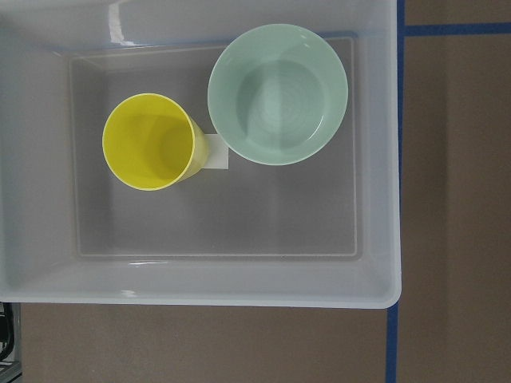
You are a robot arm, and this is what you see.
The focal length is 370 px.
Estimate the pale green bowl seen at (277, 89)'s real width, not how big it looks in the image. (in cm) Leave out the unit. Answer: 12.0
